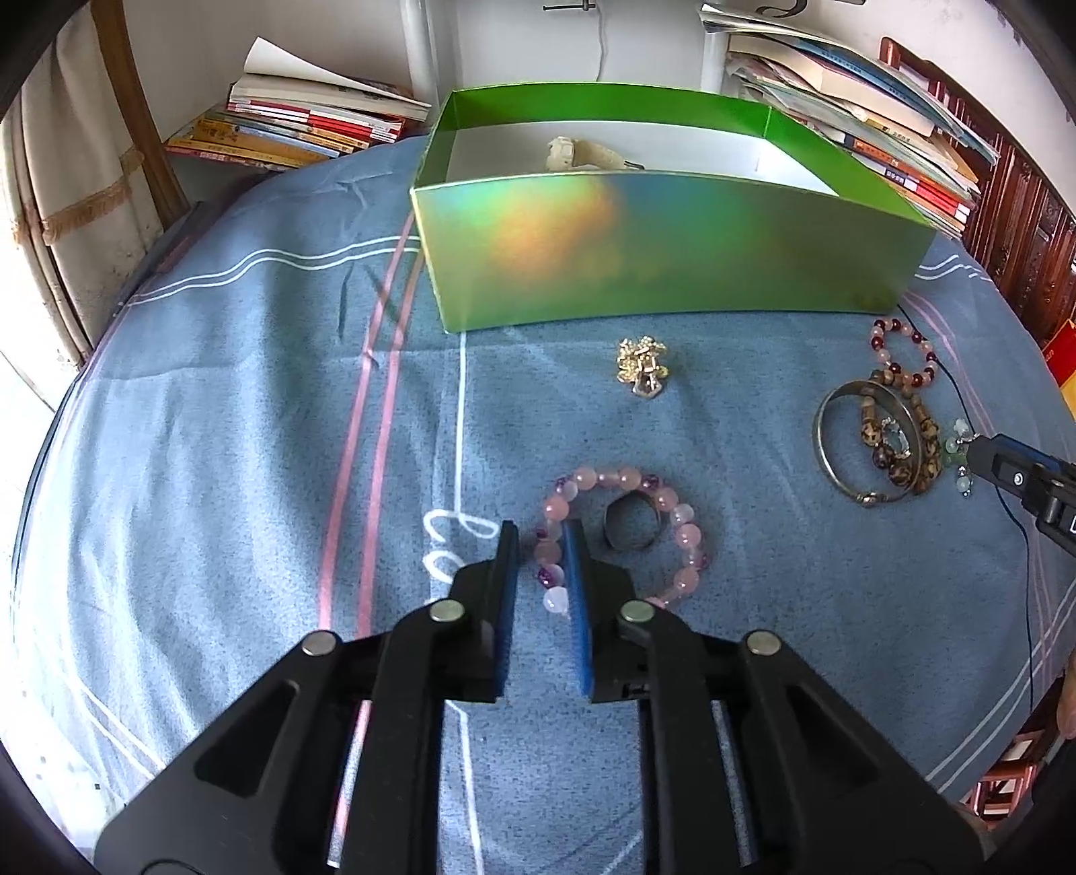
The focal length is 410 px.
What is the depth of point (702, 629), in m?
0.11
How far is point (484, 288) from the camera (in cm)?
16.2
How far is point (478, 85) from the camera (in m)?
0.40
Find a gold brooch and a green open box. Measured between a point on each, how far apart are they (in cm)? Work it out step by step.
Gold brooch: at (643, 367), depth ≈ 15.7 cm
Green open box: at (660, 248), depth ≈ 15.2 cm
Difference across the image ≈ 4.9 cm
Depth difference = 15.7 − 15.2 = 0.5 cm
Total distance = √(difference across the image² + depth difference²) = √(4.9² + 0.5²) = 4.9 cm
